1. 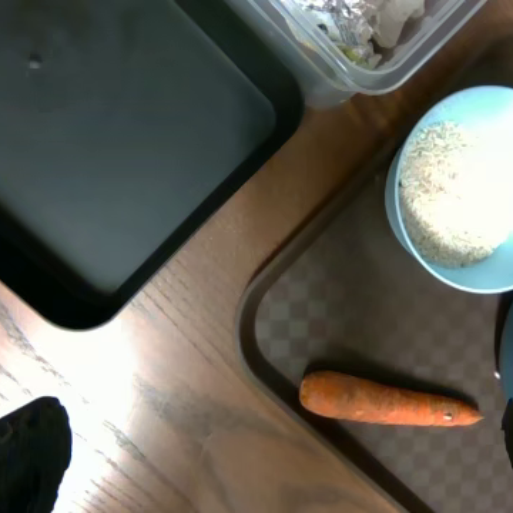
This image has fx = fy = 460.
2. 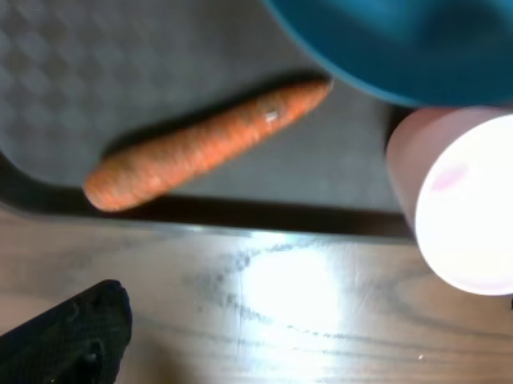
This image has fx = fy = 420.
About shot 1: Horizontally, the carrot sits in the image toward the right.
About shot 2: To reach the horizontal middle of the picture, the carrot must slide right.
